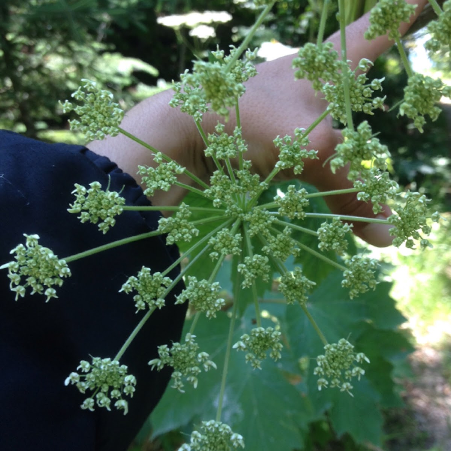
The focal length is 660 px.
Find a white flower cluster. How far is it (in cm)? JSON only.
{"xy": [103, 383], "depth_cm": 19.9}
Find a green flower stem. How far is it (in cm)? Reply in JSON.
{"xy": [229, 343], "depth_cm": 21.1}
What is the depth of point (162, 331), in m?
0.236
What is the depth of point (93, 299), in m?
0.221
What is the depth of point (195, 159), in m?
0.298
